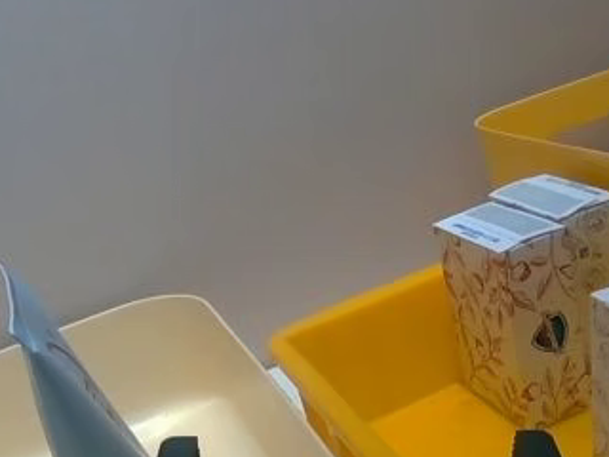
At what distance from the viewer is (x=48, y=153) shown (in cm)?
44.2

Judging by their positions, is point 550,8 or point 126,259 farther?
point 550,8

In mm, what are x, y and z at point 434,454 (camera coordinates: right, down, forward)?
(65, 113, 363)

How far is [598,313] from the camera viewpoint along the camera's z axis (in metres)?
0.257

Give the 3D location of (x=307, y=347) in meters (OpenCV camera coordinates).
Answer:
(0.002, 0.061, 0.380)

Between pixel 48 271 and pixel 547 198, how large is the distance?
28.9 centimetres

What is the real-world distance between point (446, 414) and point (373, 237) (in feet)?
0.533

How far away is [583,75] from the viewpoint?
1.796ft

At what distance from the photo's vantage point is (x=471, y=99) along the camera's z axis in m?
0.522

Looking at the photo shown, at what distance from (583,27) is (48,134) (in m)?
0.367

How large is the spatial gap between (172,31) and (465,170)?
0.218 m

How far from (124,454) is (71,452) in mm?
13

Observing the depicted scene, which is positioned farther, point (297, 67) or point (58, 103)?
point (297, 67)

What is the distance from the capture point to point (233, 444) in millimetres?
419

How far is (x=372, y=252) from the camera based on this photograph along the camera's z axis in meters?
0.522

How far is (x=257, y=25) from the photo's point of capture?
1.529 ft

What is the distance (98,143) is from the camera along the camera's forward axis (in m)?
0.450

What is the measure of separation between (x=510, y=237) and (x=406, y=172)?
0.191 meters

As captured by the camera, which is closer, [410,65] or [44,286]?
[44,286]

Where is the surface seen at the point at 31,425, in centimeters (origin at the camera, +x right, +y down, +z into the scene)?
(-16.6, 12.0, 44.9)

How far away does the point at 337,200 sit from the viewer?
0.507 m

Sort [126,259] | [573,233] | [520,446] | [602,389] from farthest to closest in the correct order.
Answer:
[126,259] > [573,233] > [602,389] > [520,446]

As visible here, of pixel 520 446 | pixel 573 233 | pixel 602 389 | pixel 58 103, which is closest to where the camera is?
pixel 520 446
